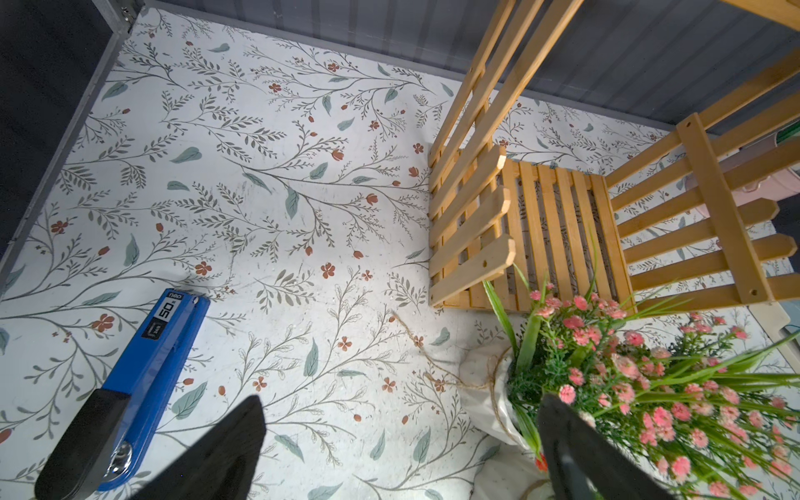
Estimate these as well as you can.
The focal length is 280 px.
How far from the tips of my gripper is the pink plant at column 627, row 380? That's about 18 cm.
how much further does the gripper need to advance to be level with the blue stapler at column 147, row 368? About 10 cm along the axis.
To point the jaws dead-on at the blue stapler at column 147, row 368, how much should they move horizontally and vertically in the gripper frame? It's 20 cm to the left and 9 cm down.
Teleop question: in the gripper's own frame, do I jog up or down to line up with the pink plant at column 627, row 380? For pointing at the pink plant at column 627, row 380, the required vertical shift in the gripper frame is down.
